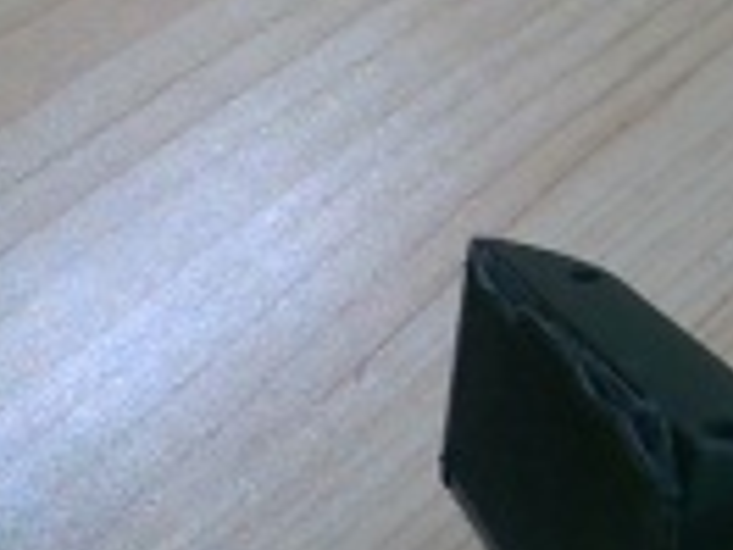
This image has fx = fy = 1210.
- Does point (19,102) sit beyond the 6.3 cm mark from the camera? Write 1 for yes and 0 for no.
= 1
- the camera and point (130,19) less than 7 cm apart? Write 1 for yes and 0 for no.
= 0
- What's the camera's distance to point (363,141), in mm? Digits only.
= 170
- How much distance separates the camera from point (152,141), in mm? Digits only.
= 159
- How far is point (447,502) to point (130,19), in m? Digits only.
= 0.079
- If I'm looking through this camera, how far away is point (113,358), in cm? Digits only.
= 14.1
